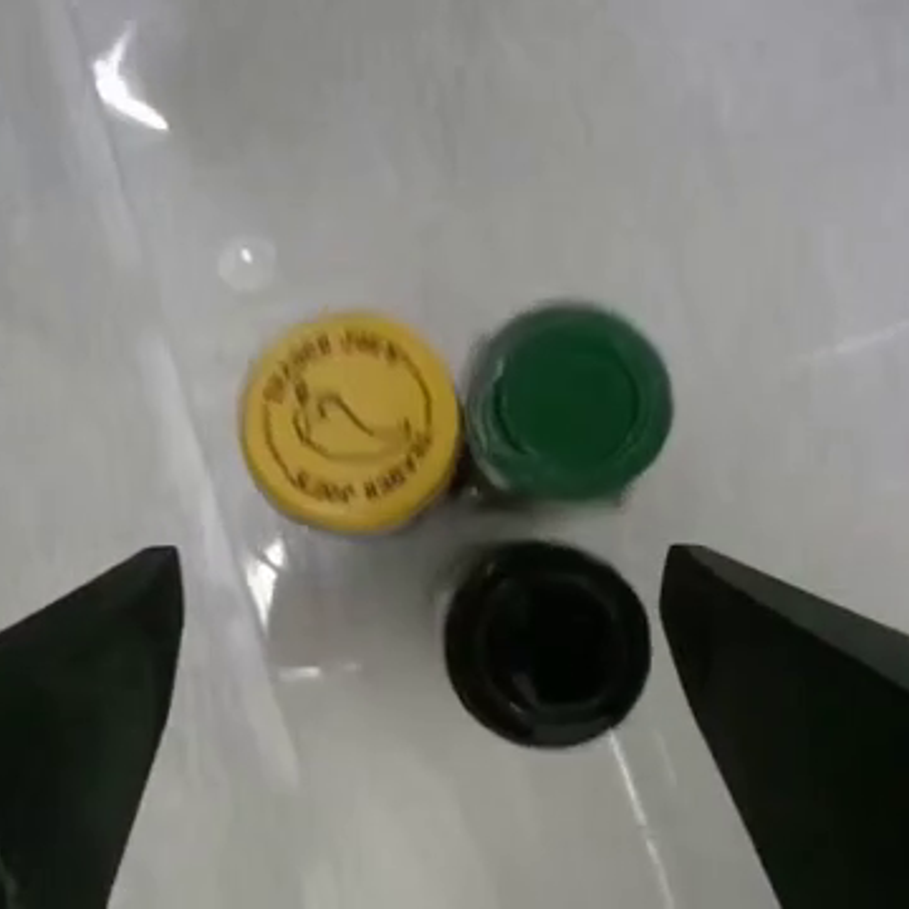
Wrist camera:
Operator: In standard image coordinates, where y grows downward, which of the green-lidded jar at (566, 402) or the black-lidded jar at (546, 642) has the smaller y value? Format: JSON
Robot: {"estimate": "the green-lidded jar"}
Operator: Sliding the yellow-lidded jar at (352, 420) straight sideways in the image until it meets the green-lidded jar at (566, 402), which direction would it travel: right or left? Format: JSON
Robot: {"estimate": "right"}
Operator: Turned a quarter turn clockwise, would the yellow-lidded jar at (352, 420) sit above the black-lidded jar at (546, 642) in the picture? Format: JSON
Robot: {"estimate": "yes"}
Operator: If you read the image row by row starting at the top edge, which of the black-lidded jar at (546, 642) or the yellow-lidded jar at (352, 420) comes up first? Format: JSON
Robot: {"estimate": "the yellow-lidded jar"}
